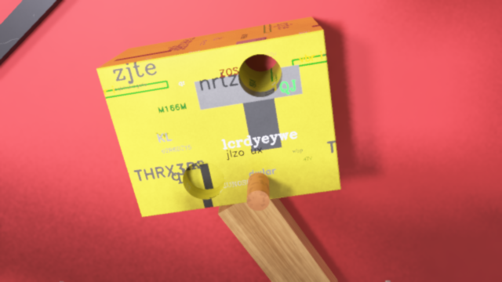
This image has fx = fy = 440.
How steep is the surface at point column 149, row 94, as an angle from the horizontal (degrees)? 0°
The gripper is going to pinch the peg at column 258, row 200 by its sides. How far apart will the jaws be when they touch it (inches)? 0.4 inches
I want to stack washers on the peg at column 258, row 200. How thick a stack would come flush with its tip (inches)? 0.7 inches
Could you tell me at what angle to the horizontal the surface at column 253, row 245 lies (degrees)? 0°
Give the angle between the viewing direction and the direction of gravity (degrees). 22°
